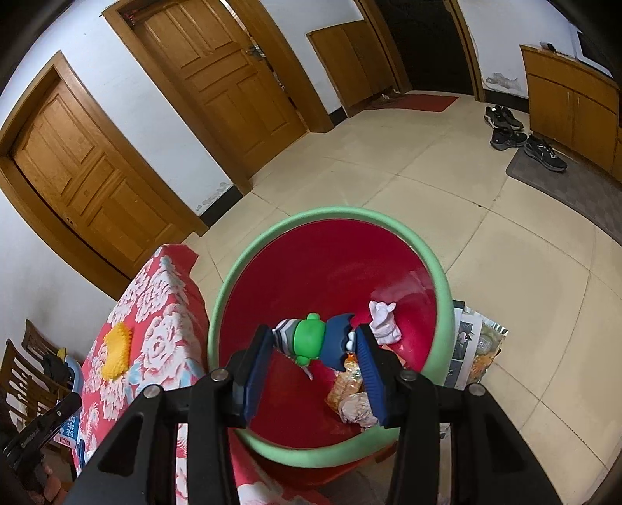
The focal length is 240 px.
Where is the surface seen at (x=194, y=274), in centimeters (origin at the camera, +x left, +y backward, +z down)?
(75.5, -140.3, 3.0)

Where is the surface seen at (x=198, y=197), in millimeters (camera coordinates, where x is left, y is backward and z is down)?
(814, -1522, -525)

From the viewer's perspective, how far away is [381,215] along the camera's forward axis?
215mm

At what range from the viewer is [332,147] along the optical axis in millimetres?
1561

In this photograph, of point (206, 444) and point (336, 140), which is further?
point (336, 140)

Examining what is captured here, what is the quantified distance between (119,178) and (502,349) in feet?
7.473

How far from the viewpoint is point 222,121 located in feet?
4.935

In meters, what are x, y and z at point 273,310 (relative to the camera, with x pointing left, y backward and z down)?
(0.052, -0.319, 0.054)

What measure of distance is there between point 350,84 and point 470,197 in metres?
1.596

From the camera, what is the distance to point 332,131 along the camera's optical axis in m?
1.752

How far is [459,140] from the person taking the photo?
1.028m

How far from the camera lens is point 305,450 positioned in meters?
0.125

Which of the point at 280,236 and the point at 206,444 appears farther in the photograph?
the point at 280,236

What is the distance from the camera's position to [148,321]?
10.66 inches

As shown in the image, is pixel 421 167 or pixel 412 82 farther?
pixel 412 82

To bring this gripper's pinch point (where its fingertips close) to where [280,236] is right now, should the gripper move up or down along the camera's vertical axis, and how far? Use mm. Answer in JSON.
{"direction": "up", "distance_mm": 76}

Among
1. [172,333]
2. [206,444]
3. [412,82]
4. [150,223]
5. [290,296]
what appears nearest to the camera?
[206,444]

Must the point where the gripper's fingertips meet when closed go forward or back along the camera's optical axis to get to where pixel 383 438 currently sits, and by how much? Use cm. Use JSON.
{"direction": "back", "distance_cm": 1.9}

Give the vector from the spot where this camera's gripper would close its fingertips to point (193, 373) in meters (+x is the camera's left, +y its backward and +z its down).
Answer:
(0.106, -0.049, 0.055)

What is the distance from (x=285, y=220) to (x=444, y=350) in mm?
212

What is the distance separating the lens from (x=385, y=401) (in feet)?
0.224

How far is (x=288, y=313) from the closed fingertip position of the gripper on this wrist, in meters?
0.214

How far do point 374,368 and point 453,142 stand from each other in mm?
1449

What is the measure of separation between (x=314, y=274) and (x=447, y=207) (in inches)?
30.98

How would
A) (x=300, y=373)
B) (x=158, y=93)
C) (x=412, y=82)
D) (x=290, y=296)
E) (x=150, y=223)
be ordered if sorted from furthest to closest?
(x=412, y=82), (x=150, y=223), (x=158, y=93), (x=300, y=373), (x=290, y=296)

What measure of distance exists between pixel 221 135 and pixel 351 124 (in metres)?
1.056

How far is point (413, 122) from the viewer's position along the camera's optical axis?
4.413 feet
